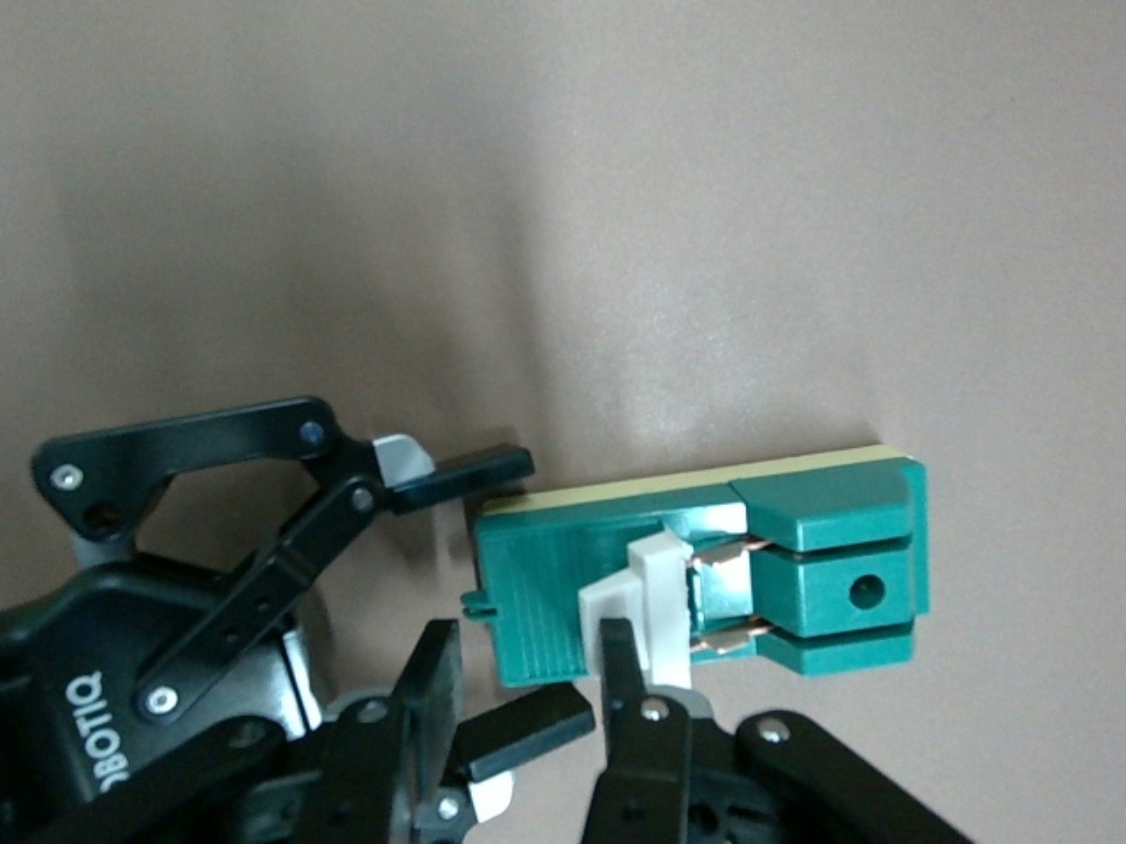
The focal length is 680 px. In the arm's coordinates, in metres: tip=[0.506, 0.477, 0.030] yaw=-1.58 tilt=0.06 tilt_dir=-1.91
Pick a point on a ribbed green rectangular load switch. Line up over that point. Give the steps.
Ribbed green rectangular load switch: at (822, 572)
Where the gripper would land: (522, 654)
Error right in the picture ~ 0.069 m
Error up in the picture ~ 0.027 m
Picture right, in the arm's axes = (cos(yaw), sin(yaw)) = (cos(-1.58), sin(-1.58)) = (-0.009, -1.000)
Picture up, in the arm's axes = (-sin(yaw), cos(yaw)) = (1.000, -0.009)
Move = error right * picture right + error up * picture up = 0.069 * (-0.009, -1.000) + 0.027 * (1.000, -0.009) = (0.026, -0.069) m
Goal = tip + move = (0.506, 0.477) + (0.026, -0.069) = (0.532, 0.408) m
Distance to move = sqrt(0.026**2 + (-0.069)**2) = 0.074 m
Lined up before moving (within 0.02 m)? 0.074 >= 0.02, so no
